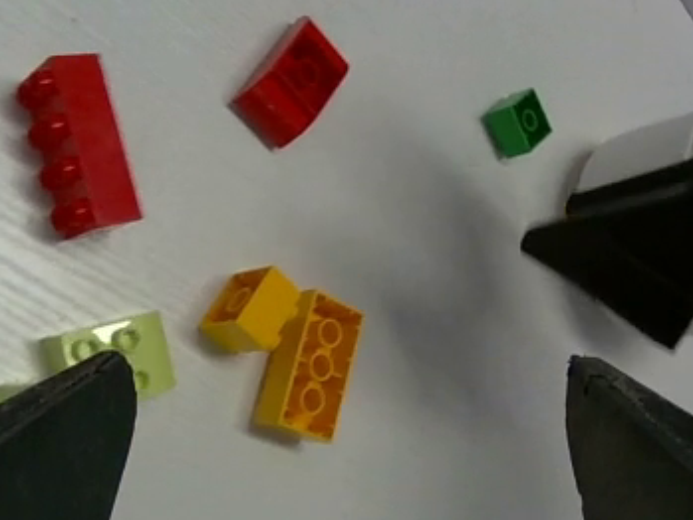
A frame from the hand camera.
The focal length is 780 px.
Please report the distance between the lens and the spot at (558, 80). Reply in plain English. Depth: 54.7 centimeters.
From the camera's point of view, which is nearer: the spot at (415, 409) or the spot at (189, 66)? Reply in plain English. The spot at (189, 66) is nearer.
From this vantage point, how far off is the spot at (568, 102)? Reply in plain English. It's roughly 55.4 centimeters from the lens.
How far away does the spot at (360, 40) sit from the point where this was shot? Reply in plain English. Close to 42.6 centimeters.
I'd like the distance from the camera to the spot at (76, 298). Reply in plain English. It's 30.8 centimeters away.
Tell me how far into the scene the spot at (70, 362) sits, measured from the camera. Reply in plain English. I'd say 28.3 centimeters.
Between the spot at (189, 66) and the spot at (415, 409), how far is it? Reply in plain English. Best guess: 20.9 centimeters.
